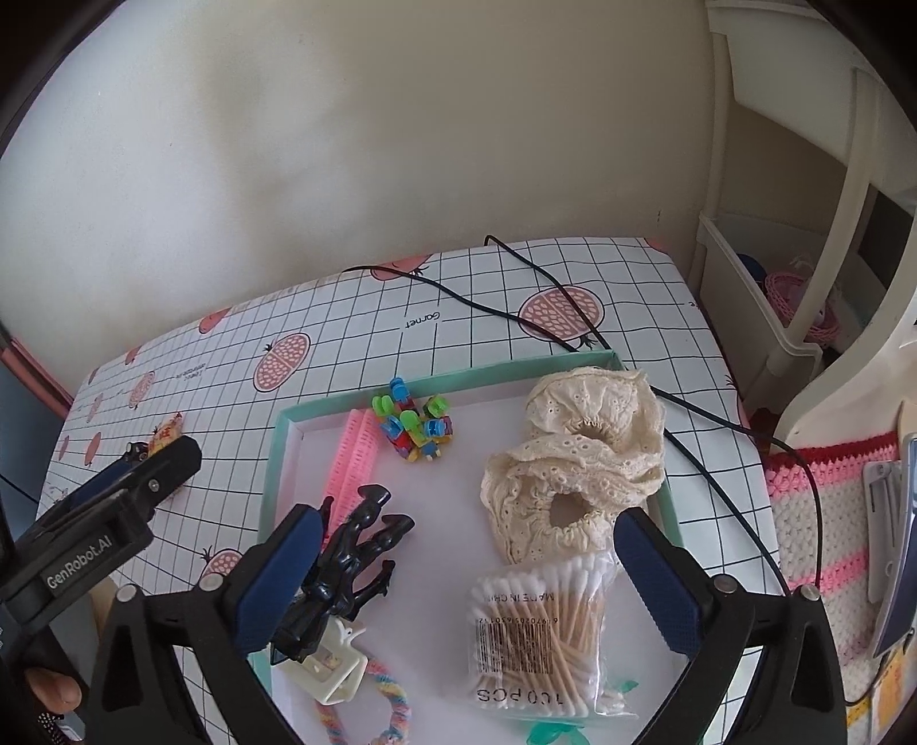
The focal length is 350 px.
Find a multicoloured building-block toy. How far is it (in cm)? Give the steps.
Location: (415, 430)
Edge pixels: (390, 442), (438, 395)
Size in the image = √((438 - 390)² + (442 - 395)²) = 67 px
Physical size ≈ 3.8 cm
Depth = focal length × physical size / size in the image = 350 × 3.8 / 67 = 19.9 cm
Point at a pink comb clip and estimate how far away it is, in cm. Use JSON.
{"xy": [358, 446], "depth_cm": 20.6}
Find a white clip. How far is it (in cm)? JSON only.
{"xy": [329, 673], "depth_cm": 12.5}
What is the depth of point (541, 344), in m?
0.26
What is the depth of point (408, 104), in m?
0.26
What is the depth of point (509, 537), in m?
0.17
